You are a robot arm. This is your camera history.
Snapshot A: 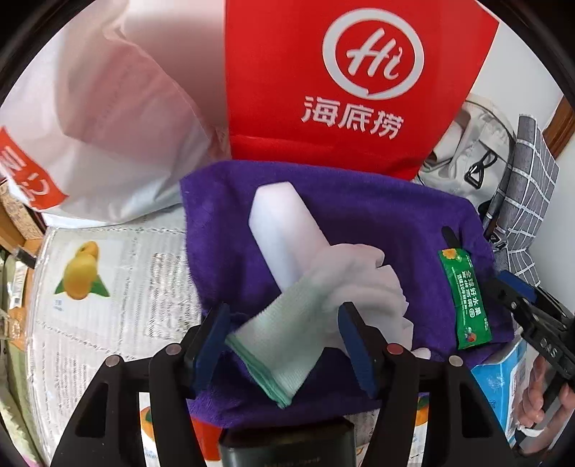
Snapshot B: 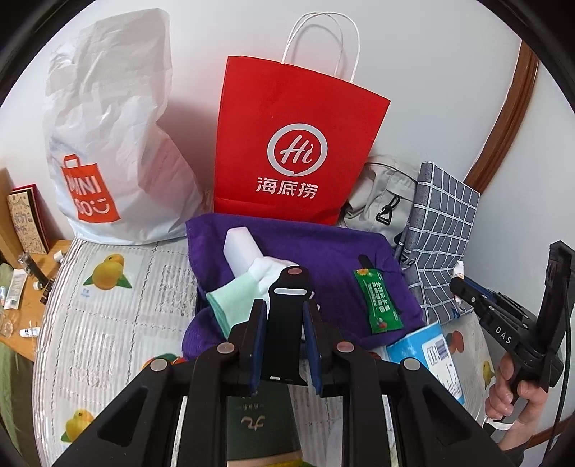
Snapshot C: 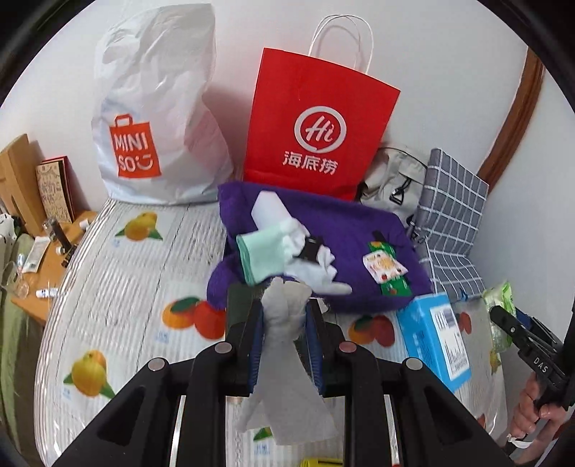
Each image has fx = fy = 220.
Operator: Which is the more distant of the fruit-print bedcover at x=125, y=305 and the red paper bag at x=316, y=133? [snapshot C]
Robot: red paper bag
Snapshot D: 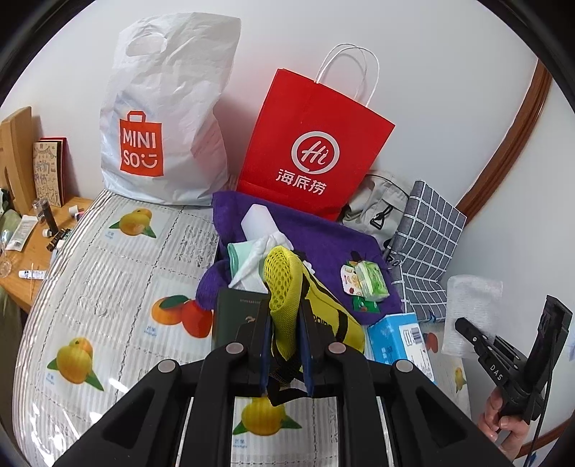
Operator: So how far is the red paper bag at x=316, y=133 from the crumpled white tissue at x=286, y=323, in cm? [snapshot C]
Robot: 31.2
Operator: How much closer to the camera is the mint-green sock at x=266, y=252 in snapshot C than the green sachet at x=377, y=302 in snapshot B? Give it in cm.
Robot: 4.8
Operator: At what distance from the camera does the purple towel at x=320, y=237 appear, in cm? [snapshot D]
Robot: 46.0
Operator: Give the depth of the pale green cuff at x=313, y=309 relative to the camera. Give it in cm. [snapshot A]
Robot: 12.5
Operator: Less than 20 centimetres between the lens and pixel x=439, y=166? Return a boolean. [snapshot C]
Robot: false
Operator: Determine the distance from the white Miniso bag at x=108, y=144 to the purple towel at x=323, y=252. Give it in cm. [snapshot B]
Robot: 36.0
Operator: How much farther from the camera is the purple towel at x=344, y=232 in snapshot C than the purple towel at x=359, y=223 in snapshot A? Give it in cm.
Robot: 18.4
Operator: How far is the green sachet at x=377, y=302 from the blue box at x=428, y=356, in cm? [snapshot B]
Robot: 12.6
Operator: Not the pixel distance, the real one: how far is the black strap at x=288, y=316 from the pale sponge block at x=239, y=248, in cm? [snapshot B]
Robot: 18.0
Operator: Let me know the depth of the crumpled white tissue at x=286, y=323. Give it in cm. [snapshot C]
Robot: 11.7
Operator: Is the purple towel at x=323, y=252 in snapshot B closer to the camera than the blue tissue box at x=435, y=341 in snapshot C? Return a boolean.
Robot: false
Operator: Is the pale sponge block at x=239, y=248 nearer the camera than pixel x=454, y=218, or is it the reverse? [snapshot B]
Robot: pale sponge block at x=239, y=248
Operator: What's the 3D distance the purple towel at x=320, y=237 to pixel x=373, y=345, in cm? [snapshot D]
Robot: 24.1
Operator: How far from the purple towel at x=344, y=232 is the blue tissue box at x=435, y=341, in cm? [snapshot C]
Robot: 25.0
